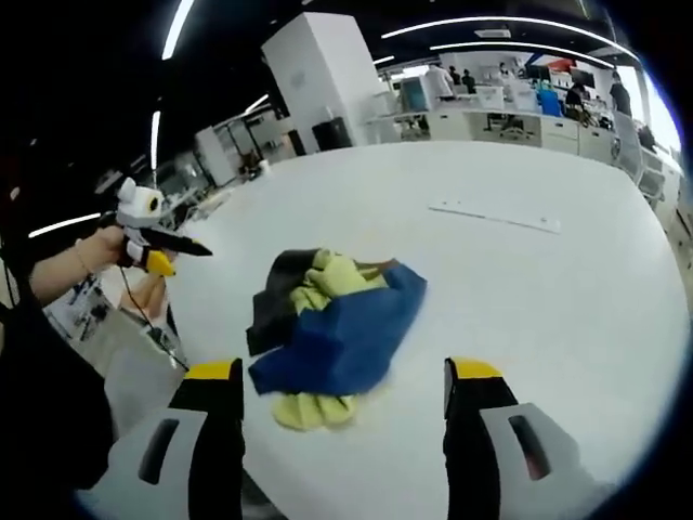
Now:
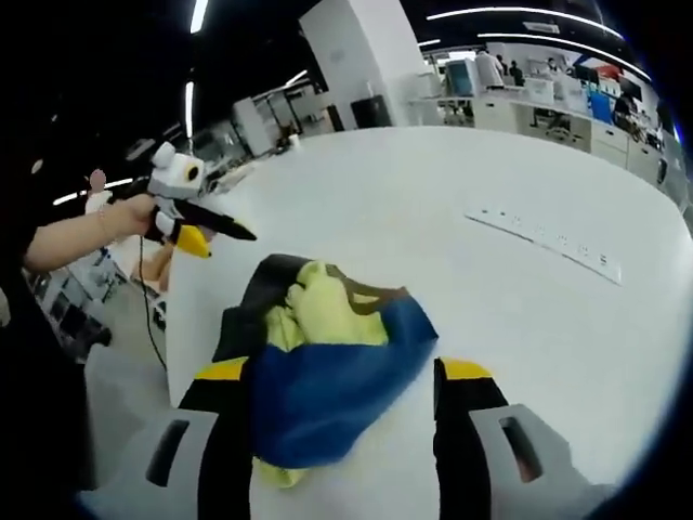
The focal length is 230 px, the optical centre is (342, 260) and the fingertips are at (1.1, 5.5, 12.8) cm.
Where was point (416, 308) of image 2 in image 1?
[407, 270]
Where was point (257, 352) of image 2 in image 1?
[291, 319]
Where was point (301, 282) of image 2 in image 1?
[316, 266]
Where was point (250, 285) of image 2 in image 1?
[270, 275]
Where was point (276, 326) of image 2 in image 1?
[302, 300]
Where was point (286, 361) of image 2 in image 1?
[322, 314]
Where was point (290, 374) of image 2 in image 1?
[328, 321]
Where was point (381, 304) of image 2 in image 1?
[380, 271]
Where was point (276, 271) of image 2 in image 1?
[292, 260]
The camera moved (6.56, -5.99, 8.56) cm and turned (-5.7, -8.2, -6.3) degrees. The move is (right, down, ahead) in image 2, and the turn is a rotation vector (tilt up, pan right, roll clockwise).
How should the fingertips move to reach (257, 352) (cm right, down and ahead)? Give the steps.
Match in image 1: (291, 319)
Lens distortion: too large to triangulate
Depth ≈ 23.4 cm
Right of the camera ≈ -9.7 cm
Down from the camera ≈ 10.4 cm
Offset = (right, down, depth) - fingertips = (-9.7, 10.4, 23.4) - (1.1, 5.5, 12.8) = (-10.8, 4.9, 10.6) cm
Between the fingers? no
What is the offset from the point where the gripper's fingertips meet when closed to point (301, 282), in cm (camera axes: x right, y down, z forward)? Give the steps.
Match in image 1: (316, 266)
Lens distortion: small
Without the rotation = (316, 266) rotated by (5.7, 8.2, 6.3) degrees = (350, 242)
Disparity in x = 350 - 301 = 49 px
Pixels from centre = 350 - 342 = 8 px
Depth = (focal length × move right - pixels from centre × move ahead) / disparity = (230 × 6.56 - 8 × 8.56) / 49 = (1508.8 - 68.48) / 49 = 1440.32 / 49 = 29.4 cm
Right of the camera ≈ -5.4 cm
Down from the camera ≈ 2.8 cm
Offset = (right, down, depth) - fingertips = (-5.4, 2.8, 29.4) - (1.1, 5.5, 12.8) = (-6.5, -2.7, 16.6) cm
Between the fingers? no
